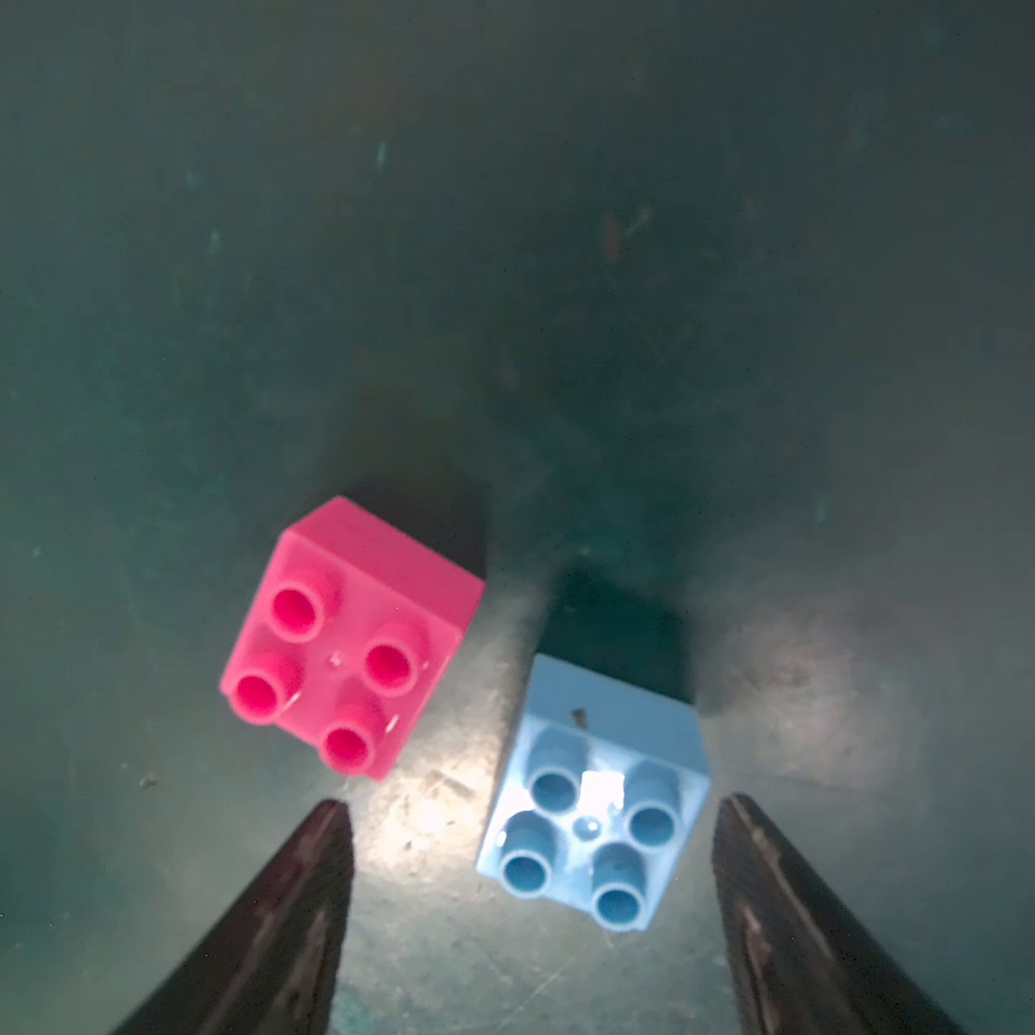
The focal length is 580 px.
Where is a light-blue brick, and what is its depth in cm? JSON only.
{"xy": [605, 785], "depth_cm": 9.6}
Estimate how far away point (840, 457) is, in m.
0.098
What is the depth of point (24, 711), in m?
0.131
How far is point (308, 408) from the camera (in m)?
0.106
